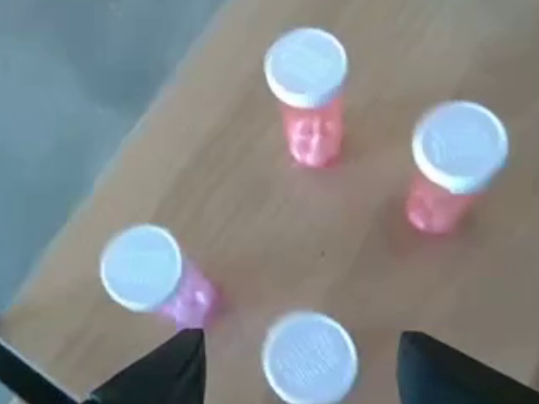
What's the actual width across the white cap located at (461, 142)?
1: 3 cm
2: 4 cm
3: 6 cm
1

